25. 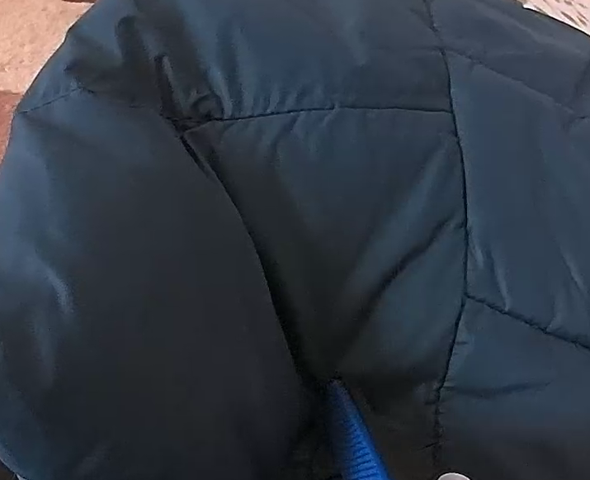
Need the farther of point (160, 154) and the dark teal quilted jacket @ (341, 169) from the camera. dark teal quilted jacket @ (341, 169)
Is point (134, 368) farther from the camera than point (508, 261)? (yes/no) No
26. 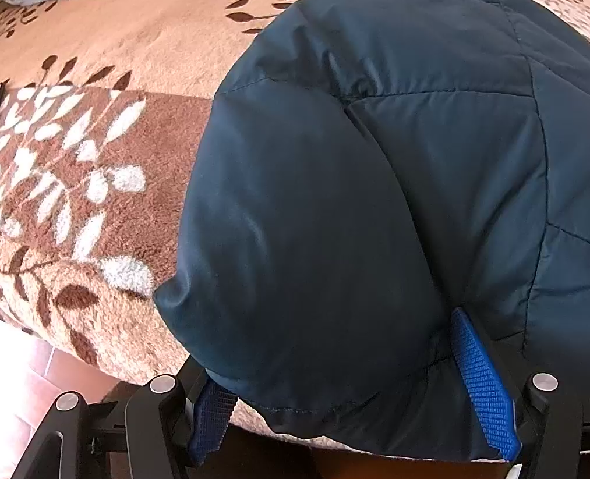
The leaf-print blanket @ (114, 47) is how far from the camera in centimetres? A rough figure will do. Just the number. 26
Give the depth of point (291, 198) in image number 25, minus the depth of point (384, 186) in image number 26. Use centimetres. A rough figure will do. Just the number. 2
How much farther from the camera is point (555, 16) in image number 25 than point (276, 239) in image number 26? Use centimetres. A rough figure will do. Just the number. 41
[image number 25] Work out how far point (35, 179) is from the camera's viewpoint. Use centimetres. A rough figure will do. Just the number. 9
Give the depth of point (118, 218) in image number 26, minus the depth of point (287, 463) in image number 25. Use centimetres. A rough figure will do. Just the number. 7
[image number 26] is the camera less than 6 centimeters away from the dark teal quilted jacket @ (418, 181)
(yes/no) No
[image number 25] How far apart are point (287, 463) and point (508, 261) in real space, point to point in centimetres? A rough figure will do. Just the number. 8
